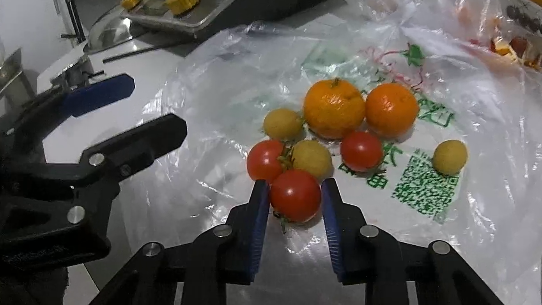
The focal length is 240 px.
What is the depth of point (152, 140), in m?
0.094
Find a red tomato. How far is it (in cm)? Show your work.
Location: (294, 192)
Opposite edges: (275, 210), (317, 182)
Size in the image = √((317 − 275)² + (210 − 182)²) = 50 px
Physical size ≈ 2.5 cm
Distance from the camera = focal length × physical size / size in the image = 240 × 2.5 / 50 = 12.0 cm
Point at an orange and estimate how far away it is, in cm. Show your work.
Location: (333, 109)
Opposite edges: (303, 108), (364, 108)
Size in the image = 364 − 303 = 61 px
Physical size ≈ 4.2 cm
Distance from the camera = focal length × physical size / size in the image = 240 × 4.2 / 61 = 16.5 cm
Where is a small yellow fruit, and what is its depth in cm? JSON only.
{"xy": [448, 160], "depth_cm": 13.4}
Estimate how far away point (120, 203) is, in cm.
13.3
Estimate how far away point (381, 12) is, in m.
0.292
